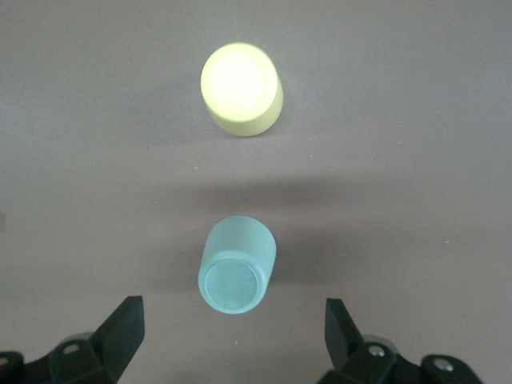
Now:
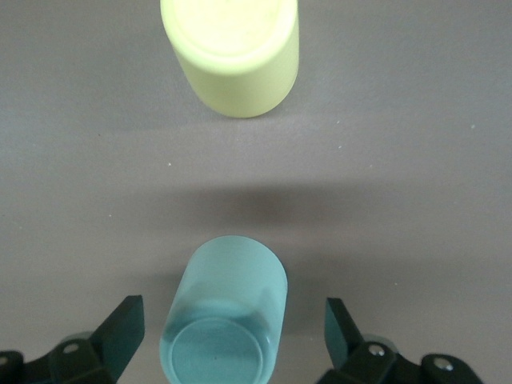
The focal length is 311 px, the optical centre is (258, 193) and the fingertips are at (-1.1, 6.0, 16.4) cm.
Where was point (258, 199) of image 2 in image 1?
[256, 191]
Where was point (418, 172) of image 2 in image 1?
[364, 172]
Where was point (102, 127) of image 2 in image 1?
[149, 143]
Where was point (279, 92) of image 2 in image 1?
[270, 122]
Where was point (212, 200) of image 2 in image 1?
[224, 191]
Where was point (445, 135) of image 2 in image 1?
[381, 147]
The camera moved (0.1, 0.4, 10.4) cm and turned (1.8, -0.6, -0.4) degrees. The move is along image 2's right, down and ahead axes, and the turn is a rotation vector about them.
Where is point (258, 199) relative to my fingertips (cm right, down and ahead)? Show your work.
Same point in image 1: (256, 191)
Lens distortion: small
Without the rotation = (256, 191) rotated by (-1.8, 0.6, 0.4) degrees = (259, 201)
Parallax in y = 201 − 199 = 2 px, too small to triangulate
Depth ≈ 21.7 cm
Right of the camera = (x − centre x) × depth ÷ focal length = (258 − 258) × 21.7 ÷ 311 = 0.0 cm
Down from the camera = (y − centre y) × depth ÷ focal length = (199 − 193) × 21.7 ÷ 311 = 0.4 cm
Offset = (right, down, depth) − fingertips = (0.0, 0.4, 21.7) − (-1.1, 6.0, 16.4) = (1.1, -5.6, 5.3) cm
Between the fingers? no
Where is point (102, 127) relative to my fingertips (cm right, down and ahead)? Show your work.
Same point in image 1: (149, 143)
Lens distortion: small
Without the rotation = (149, 143) rotated by (-1.8, 0.6, 0.4) degrees = (153, 152)
Parallax in x = 153 − 102 = 51 px
Pixels from centre = 153 − 258 = -105 px
Depth = (focal length × move right − pixels from centre × move ahead) ÷ parallax = (311 × 0.1 − (-105) × 10.4) ÷ 51 = (31.1 − (-1092)) ÷ 51 = 1123.1 ÷ 51 = 22.0 cm
Right of the camera ≈ -11.2 cm
Down from the camera ≈ -4.7 cm
Offset = (right, down, depth) − fingertips = (-11.2, -4.7, 22.0) − (-1.1, 6.0, 16.4) = (-10.1, -10.7, 5.6) cm
Between the fingers? no
